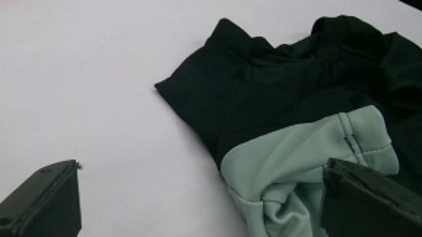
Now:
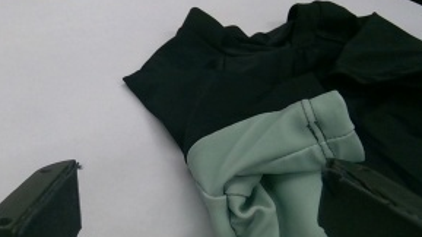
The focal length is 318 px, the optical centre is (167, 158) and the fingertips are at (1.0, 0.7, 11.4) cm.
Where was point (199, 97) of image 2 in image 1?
[231, 106]
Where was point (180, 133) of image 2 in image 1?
[214, 140]
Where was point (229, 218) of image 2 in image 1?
[265, 223]
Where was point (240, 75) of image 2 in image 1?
[268, 86]
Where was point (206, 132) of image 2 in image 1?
[240, 140]
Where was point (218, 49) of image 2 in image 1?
[245, 59]
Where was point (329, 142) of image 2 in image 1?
[365, 154]
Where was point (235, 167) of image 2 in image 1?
[273, 175]
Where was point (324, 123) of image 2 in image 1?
[362, 136]
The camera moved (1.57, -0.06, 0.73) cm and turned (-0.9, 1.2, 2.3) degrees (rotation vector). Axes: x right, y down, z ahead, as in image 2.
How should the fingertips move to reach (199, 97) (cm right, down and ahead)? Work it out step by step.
In image 1: (231, 106)
Lens distortion: small
With the camera's turn undone = (231, 106) rotated by (0.9, -1.2, -2.3) degrees = (222, 99)
Shift in x = 222 - 199 = 23 px
Pixels from centre = 222 - 167 = 55 px
Depth = (focal length * move right - pixels from centre * move ahead) / shift = (318 * 1.57 - 55 * 0.73) / 23 = (499.26 - 40.15) / 23 = 459.11 / 23 = 20.0 cm
Right of the camera = (x - centre x) * depth / focal length = (199 - 167) * 20.0 / 318 = 2.0 cm
Down from the camera = (y - centre y) * depth / focal length = (97 - 158) * 20.0 / 318 = -3.8 cm
Offset = (right, down, depth) - fingertips = (2.0, -3.8, 20.0) - (1.0, 0.7, 11.4) = (1.0, -4.5, 8.6) cm
Between the fingers? no
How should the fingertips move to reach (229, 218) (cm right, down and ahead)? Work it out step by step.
In image 1: (265, 223)
Lens distortion: small
With the camera's turn undone = (265, 223) rotated by (0.9, -1.2, -2.3) degrees = (260, 214)
Shift in x = 260 - 229 = 31 px
Pixels from centre = 260 - 167 = 93 px
Depth = (focal length * move right - pixels from centre * move ahead) / shift = (318 * 1.57 - 93 * 0.73) / 31 = (499.26 - 67.89) / 31 = 431.37 / 31 = 13.9 cm
Right of the camera = (x - centre x) * depth / focal length = (229 - 167) * 13.9 / 318 = 2.7 cm
Down from the camera = (y - centre y) * depth / focal length = (218 - 158) * 13.9 / 318 = 2.6 cm
Offset = (right, down, depth) - fingertips = (2.7, 2.6, 13.9) - (1.0, 0.7, 11.4) = (1.7, 1.9, 2.5) cm
Between the fingers? no
